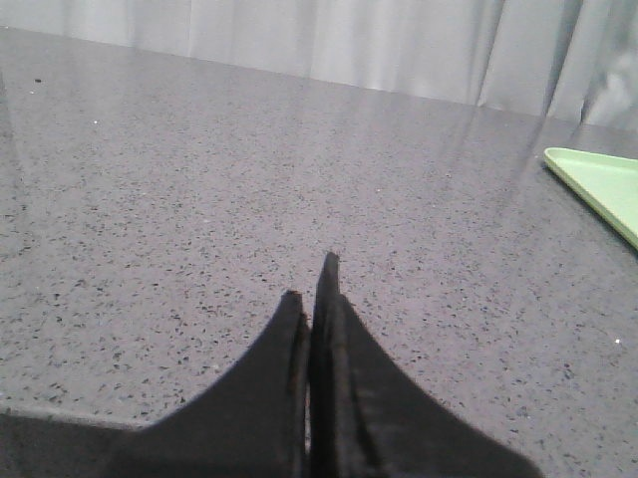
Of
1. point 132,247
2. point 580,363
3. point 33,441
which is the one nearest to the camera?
point 33,441

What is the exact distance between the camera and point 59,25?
720mm

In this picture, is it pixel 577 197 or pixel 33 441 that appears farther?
pixel 577 197

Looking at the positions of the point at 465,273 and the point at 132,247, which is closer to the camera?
the point at 132,247

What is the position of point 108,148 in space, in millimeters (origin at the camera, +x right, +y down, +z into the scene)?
(-164, -53, 381)

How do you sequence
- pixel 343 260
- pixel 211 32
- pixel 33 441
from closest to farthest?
pixel 33 441 → pixel 343 260 → pixel 211 32

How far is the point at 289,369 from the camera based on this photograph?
3.29 inches

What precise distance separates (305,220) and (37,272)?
0.156m

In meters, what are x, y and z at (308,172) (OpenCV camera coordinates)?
(-0.009, -0.037, 0.404)

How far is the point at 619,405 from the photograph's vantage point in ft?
0.709

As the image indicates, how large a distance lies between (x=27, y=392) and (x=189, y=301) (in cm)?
7.6

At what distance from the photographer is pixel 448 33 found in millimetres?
713

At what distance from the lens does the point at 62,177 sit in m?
0.327

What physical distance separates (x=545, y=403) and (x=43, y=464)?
197 mm

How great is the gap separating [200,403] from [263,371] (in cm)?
1.4

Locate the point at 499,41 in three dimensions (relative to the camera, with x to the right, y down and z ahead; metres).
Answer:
(0.260, -0.254, 0.711)

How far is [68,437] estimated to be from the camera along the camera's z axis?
0.556 feet

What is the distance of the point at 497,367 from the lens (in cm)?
22.6

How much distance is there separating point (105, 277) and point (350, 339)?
18.4 centimetres

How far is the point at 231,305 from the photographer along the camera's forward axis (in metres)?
0.236

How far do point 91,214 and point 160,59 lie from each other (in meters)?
0.472

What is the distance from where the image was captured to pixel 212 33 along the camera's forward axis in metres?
0.720

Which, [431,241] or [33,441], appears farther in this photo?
[431,241]
